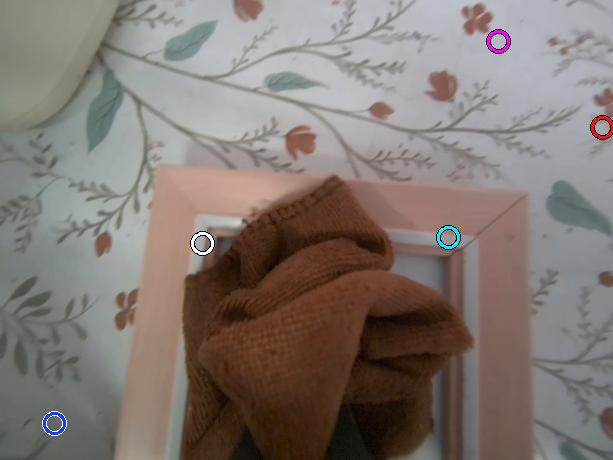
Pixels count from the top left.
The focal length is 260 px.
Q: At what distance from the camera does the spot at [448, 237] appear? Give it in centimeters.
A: Roughly 11.3 cm.
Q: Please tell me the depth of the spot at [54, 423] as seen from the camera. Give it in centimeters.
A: Roughly 10.9 cm from the viewpoint.
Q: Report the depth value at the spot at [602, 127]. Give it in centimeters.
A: It's about 12.8 cm away.
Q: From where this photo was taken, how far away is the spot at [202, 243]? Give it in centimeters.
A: The spot at [202, 243] sits about 11.5 cm away.
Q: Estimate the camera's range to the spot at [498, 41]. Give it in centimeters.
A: It's 13.2 cm away.
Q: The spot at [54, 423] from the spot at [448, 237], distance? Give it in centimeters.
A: The distance is about 18.6 cm.
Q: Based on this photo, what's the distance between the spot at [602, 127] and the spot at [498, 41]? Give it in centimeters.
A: Roughly 6.4 cm in a straight line.
